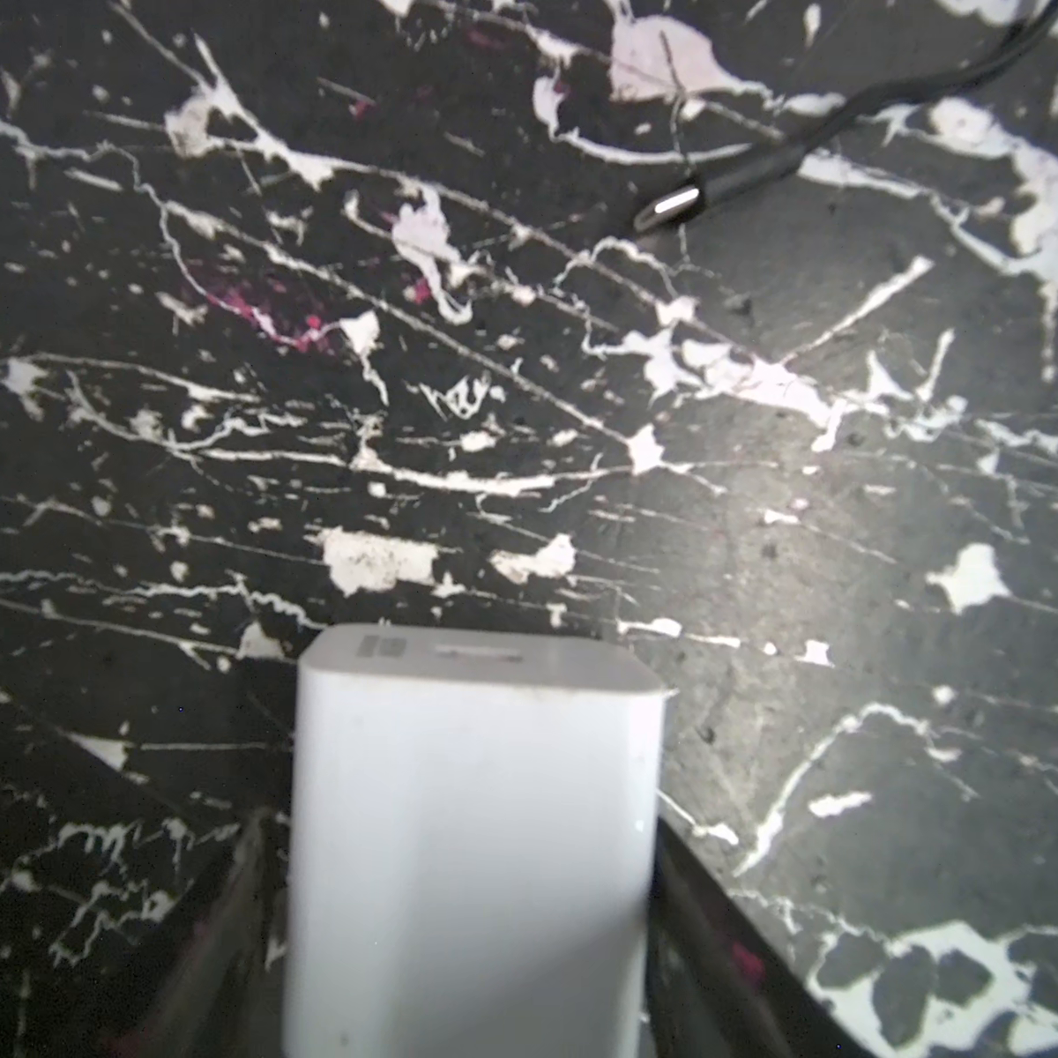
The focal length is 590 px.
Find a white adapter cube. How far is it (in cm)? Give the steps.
Position in the image: (473, 743)
Edges: (291, 838), (653, 860)
Span in pixels = √((653 − 291)² + (860 − 838)²) = 363 px
Physical span ≈ 4.7 cm
Depth = focal length × physical span ÷ span in pixels = 590 × 4.7 ÷ 363 = 7.6 cm
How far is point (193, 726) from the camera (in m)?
0.104
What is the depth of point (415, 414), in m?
0.102
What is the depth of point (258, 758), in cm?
10.4
